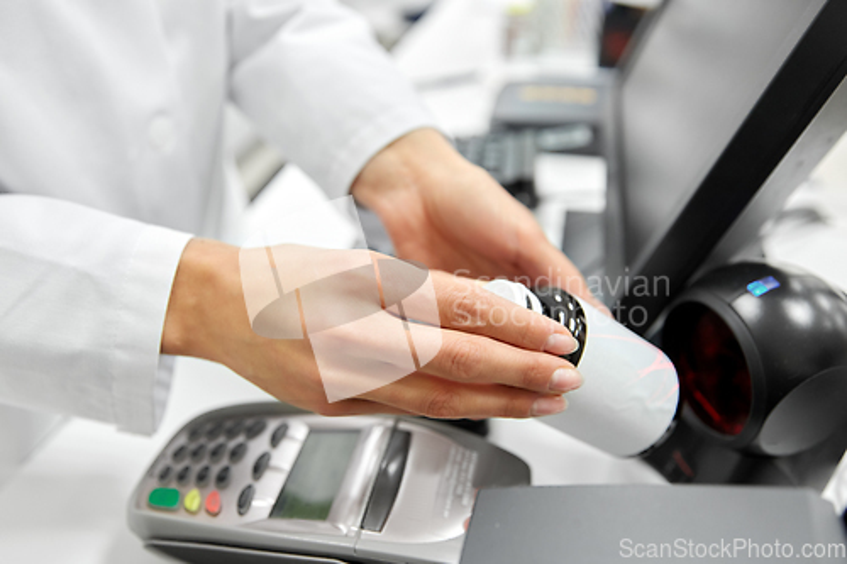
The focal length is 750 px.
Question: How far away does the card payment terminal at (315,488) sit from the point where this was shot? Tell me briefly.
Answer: The card payment terminal at (315,488) is at a depth of 0.329 m.

